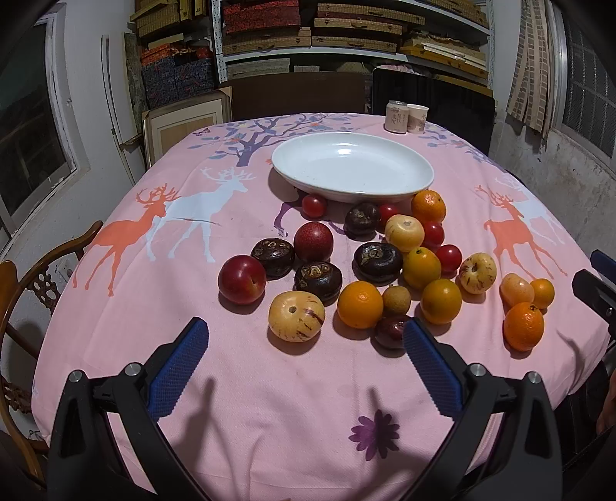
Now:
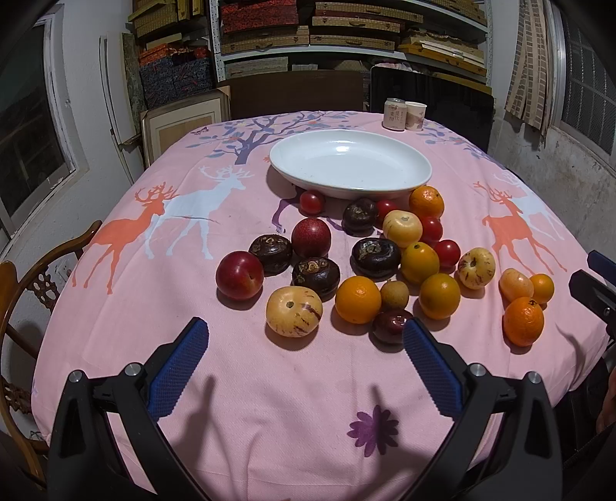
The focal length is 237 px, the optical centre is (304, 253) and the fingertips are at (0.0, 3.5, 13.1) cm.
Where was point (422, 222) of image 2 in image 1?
[424, 227]
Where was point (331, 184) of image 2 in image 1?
[333, 188]
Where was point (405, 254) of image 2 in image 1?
[407, 259]
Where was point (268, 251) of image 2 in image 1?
[270, 255]
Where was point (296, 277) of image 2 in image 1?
[299, 281]
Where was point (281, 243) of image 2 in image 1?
[284, 247]
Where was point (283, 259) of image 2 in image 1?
[285, 264]
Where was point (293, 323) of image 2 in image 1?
[296, 328]
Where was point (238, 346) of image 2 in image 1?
[241, 350]
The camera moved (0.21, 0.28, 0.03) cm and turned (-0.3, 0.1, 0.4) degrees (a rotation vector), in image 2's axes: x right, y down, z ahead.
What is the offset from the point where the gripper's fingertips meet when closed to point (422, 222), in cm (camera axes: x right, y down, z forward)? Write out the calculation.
Match in image 1: (424, 227)
Lens distortion: small
Without the rotation = (424, 227) rotated by (0.3, -0.1, -0.4) degrees = (423, 225)
Disparity in y = 225 − 222 = 3 px, too small to triangulate
Depth ≈ 23.7 cm
Right of the camera ≈ 13.0 cm
Down from the camera ≈ -3.5 cm
Offset = (right, down, depth) − fingertips = (13.0, -3.5, 23.7) − (0.0, 3.5, 13.1) = (13.0, -7.0, 10.6) cm
Between the fingers? no
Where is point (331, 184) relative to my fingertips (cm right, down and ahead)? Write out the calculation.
Match in image 1: (333, 188)
Lens distortion: small
Without the rotation = (333, 188) rotated by (0.3, -0.1, -0.4) degrees = (332, 186)
Disparity in y = 186 − 184 = 2 px, too small to triangulate
Depth ≈ 26.0 cm
Right of the camera ≈ 3.1 cm
Down from the camera ≈ -7.8 cm
Offset = (right, down, depth) − fingertips = (3.1, -7.8, 26.0) − (0.0, 3.5, 13.1) = (3.1, -11.3, 12.9) cm
Between the fingers? no
